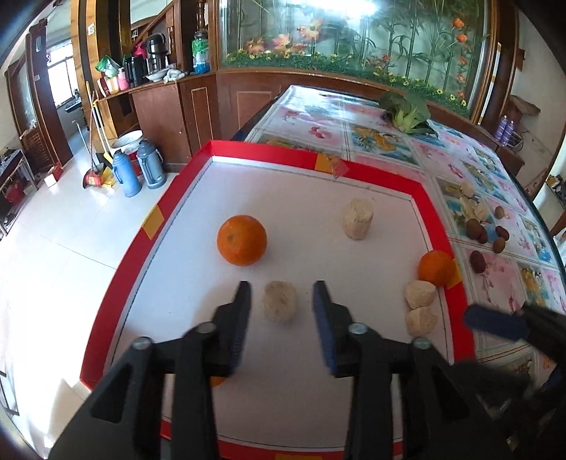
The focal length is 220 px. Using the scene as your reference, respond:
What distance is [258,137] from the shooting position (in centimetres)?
29.2

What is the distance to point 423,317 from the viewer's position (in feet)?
0.404

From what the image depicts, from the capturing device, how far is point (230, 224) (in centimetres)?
14.0

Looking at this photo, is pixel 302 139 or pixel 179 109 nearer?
pixel 302 139

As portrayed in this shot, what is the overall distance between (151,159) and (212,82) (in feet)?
2.115

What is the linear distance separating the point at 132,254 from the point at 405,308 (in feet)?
0.680

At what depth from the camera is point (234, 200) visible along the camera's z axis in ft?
0.657

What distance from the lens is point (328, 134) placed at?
0.335 meters

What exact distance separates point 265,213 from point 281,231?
2.5cm

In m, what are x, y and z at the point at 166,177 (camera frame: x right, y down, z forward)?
(-0.841, -0.413, 1.403)

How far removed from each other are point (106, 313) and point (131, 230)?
4.261 ft

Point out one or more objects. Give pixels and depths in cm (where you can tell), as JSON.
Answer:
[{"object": "red-rimmed white tray", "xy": [420, 190], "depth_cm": 21.6}, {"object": "leafy green vegetable", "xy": [406, 109], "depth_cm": 35.7}, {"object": "flowered tablecloth", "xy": [381, 142], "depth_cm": 34.2}, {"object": "tiled floor", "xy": [53, 229]}]

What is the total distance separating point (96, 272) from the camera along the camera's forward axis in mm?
909

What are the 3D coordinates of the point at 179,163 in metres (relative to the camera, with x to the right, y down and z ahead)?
(-0.733, -0.507, 1.400)

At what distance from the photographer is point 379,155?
0.305 metres

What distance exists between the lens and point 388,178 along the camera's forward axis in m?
0.223

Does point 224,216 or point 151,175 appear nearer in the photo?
point 224,216

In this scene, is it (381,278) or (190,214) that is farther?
(190,214)
